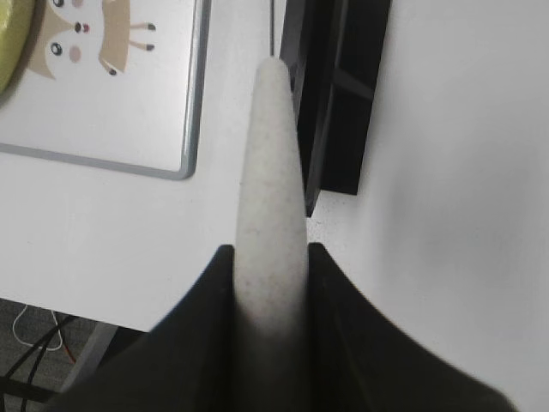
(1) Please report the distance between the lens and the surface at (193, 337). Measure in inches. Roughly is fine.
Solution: approximately 3 in
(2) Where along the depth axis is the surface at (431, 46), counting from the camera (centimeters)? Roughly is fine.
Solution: approximately 32 cm
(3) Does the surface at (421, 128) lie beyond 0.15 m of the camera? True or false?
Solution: true
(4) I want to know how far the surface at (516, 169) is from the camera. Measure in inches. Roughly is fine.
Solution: approximately 13 in
